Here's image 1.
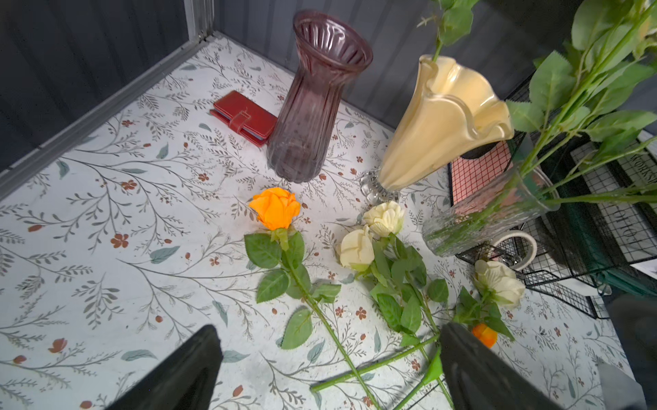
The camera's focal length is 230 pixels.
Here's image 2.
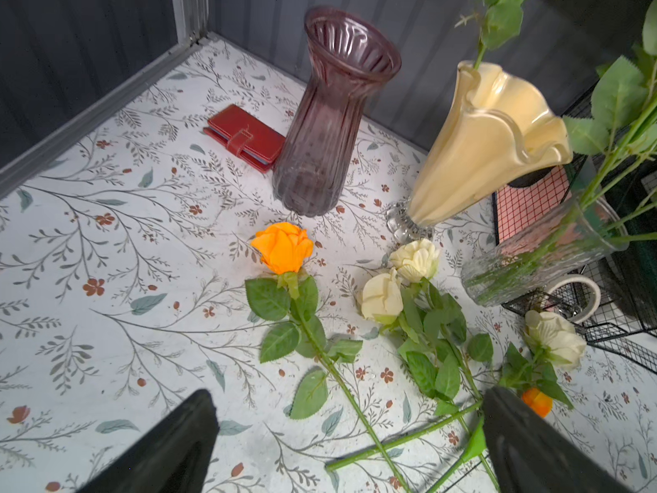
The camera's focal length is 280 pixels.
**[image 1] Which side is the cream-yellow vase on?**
right

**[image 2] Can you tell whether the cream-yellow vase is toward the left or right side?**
right

